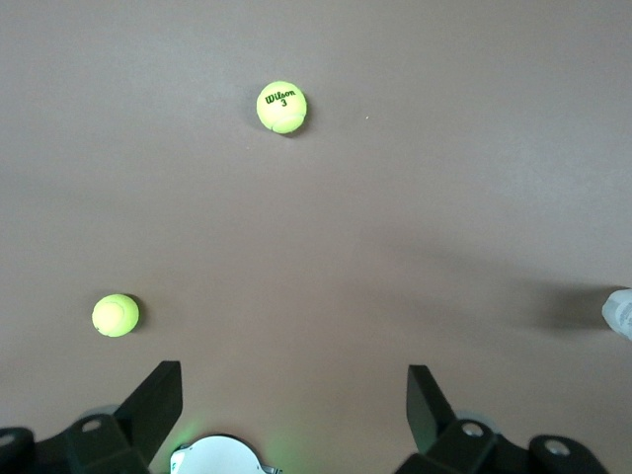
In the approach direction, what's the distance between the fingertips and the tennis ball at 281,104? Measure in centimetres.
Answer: 36.1
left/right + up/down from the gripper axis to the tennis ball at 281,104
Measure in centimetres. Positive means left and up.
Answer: [3.9, 21.3]
